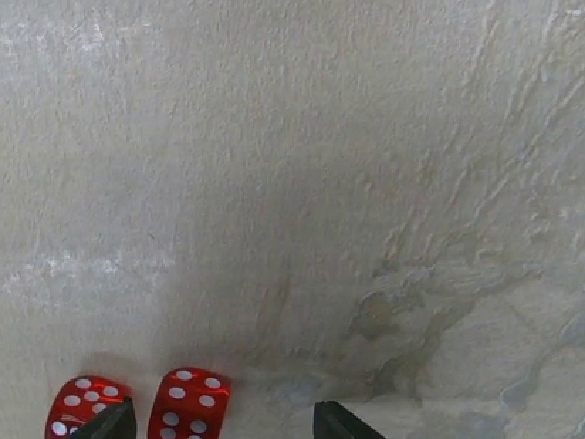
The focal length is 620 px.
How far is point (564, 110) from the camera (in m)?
0.12
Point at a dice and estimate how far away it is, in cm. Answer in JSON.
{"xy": [195, 391], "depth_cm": 15.6}
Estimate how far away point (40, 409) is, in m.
0.18
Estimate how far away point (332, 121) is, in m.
0.13
